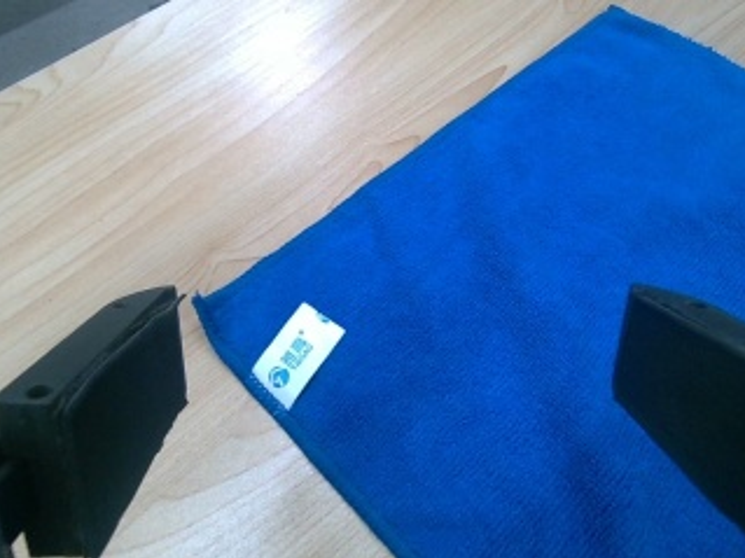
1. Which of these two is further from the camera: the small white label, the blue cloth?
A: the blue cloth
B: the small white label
A
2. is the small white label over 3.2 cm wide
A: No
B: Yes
A
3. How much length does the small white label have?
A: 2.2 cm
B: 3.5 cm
B
